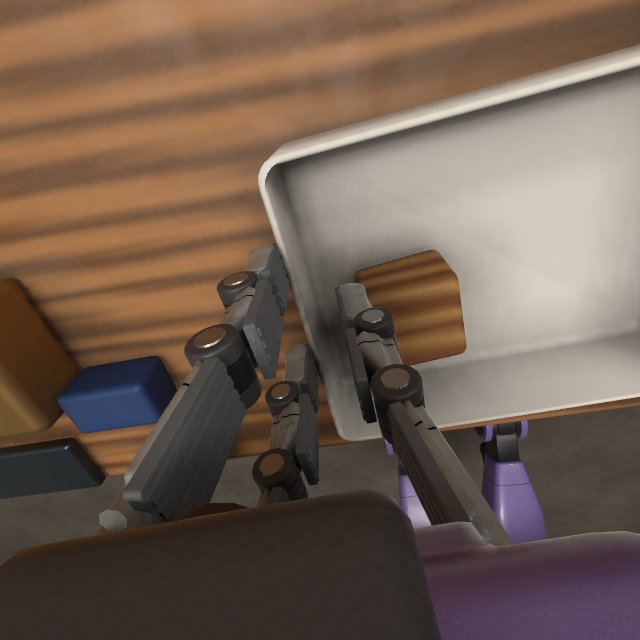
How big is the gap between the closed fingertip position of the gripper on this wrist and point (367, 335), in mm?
31

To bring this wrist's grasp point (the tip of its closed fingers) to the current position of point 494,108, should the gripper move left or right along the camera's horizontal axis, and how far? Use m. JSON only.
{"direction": "right", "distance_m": 0.081}

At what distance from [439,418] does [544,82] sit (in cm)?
16.3

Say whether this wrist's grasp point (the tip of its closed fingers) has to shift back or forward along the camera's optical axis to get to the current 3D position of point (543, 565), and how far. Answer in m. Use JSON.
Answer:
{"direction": "back", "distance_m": 0.118}

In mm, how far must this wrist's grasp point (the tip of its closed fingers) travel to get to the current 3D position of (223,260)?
91

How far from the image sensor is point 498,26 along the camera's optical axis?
154 millimetres

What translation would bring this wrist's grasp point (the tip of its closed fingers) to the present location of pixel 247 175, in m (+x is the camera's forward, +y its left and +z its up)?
(0.032, 0.038, 0.081)

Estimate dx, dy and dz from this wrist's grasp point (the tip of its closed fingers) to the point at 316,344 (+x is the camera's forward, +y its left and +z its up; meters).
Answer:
(0.025, 0.002, -0.007)

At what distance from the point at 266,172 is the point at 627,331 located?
24.4cm

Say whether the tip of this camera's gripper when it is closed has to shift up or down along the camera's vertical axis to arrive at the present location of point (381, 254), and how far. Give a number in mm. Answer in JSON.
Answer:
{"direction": "up", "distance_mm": 43}

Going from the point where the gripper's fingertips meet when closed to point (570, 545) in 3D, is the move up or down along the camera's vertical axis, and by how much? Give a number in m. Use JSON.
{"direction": "down", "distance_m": 0.018}

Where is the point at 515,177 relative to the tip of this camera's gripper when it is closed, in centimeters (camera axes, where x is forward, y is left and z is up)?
(2.9, -9.9, 7.8)

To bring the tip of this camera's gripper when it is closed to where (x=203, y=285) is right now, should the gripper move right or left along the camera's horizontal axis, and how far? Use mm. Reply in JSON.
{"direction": "left", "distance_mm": 72}

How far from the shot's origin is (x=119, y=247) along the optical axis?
0.208 metres

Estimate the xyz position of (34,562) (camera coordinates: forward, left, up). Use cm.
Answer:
(2.5, 2.0, -1.7)

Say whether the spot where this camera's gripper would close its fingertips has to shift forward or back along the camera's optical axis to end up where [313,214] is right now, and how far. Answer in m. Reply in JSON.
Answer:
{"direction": "forward", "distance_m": 0.039}

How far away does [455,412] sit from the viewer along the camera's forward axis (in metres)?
0.209

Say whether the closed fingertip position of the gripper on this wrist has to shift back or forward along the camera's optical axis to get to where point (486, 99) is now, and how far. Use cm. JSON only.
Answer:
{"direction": "back", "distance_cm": 3.3}

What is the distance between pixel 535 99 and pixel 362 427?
0.190m

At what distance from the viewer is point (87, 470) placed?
299mm
